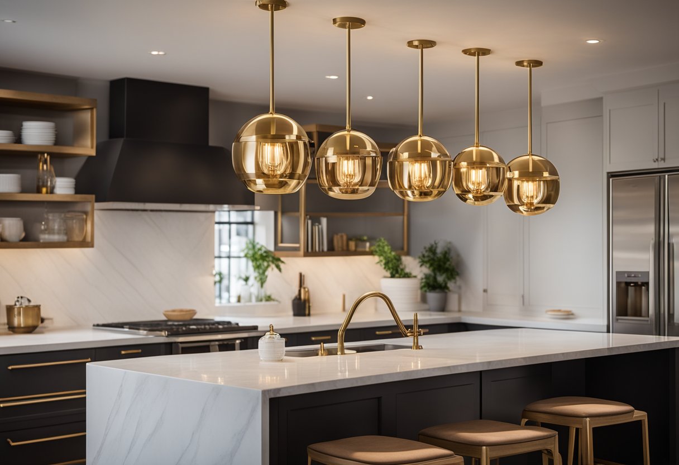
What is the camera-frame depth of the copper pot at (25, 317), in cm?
510.2
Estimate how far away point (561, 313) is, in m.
6.305
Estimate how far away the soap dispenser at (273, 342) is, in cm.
360.5
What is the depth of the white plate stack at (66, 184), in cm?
528.9
